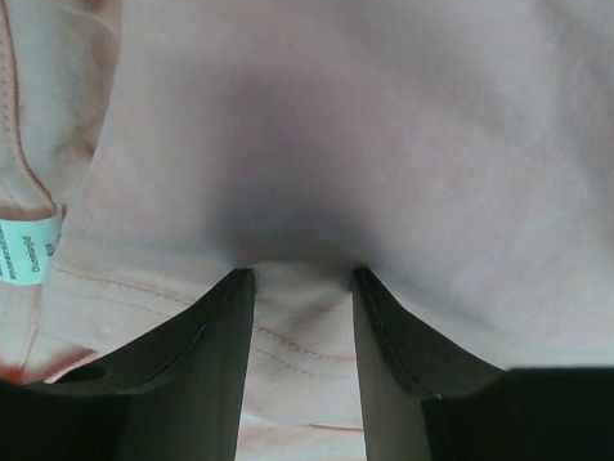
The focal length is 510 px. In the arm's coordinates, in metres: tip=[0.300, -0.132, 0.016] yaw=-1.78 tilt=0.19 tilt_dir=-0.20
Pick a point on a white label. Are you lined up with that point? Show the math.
White label: pixel (12, 250)
Where the gripper would land: (301, 278)
Gap right in the image ≈ -0.080 m
Gap up in the image ≈ 0.013 m
Image right, in the arm's axes = (cos(yaw), sin(yaw)) = (cos(-1.78), sin(-1.78)) = (-0.208, -0.978)
Image up, in the arm's axes = (-sin(yaw), cos(yaw)) = (0.978, -0.208)
Move = gap right × image right + gap up × image up = -0.080 × (-0.208, -0.978) + 0.013 × (0.978, -0.208) = (0.029, 0.076) m
Goal = tip + move = (0.300, -0.132) + (0.029, 0.076) = (0.329, -0.056) m
Length of the move = √(0.029² + 0.076²) = 0.081 m
Lined up (within 0.02 m)? 0.081 ≥ 0.02, so no
